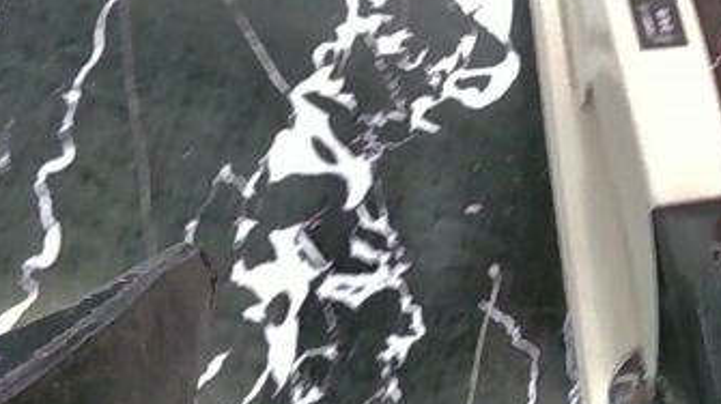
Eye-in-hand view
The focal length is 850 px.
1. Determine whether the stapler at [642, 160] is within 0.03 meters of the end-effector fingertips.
No
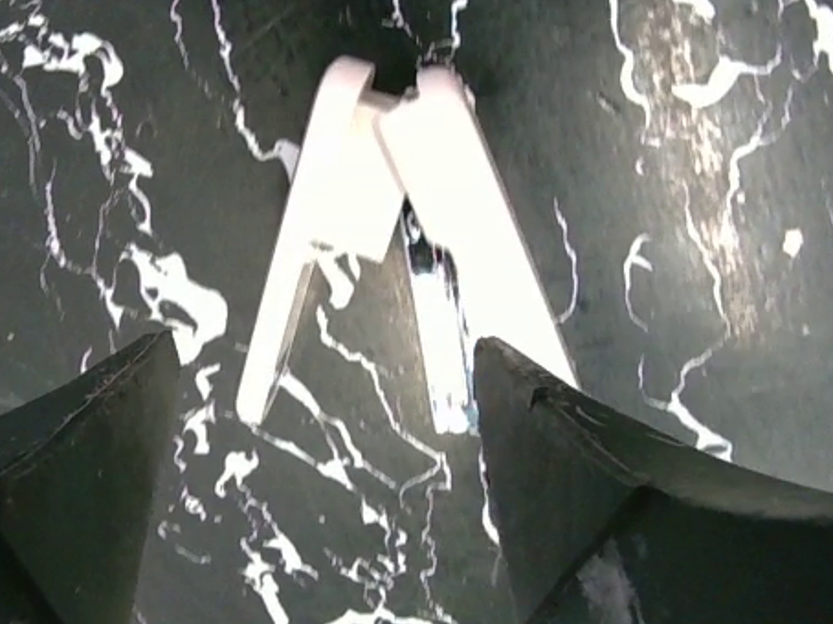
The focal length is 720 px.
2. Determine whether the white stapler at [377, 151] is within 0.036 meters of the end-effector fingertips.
No
